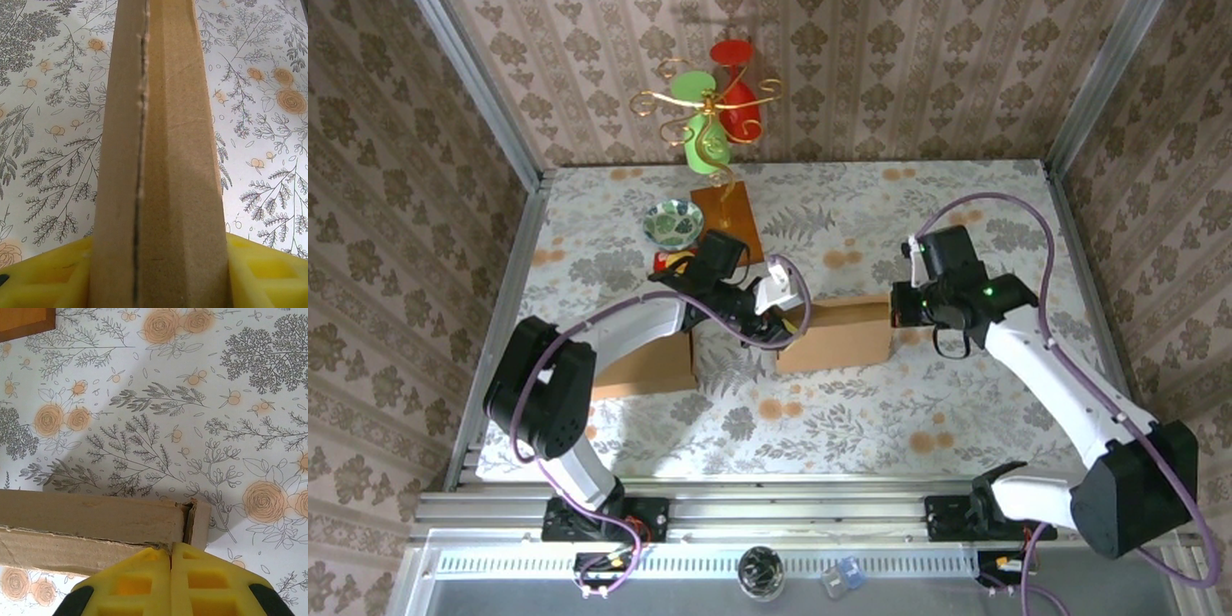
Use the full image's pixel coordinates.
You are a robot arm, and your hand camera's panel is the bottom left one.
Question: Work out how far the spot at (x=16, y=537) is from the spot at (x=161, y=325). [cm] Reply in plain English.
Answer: The real-world distance between the spot at (x=16, y=537) and the spot at (x=161, y=325) is approximately 25.8 centimetres.

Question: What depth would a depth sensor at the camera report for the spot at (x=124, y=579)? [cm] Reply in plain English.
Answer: The spot at (x=124, y=579) appears at a camera distance of 7.1 centimetres.

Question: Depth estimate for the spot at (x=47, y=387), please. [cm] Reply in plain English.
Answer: The camera depth at the spot at (x=47, y=387) is 31.7 centimetres.

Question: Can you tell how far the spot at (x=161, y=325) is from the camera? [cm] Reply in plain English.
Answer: The image puts the spot at (x=161, y=325) at a depth of 28.2 centimetres.

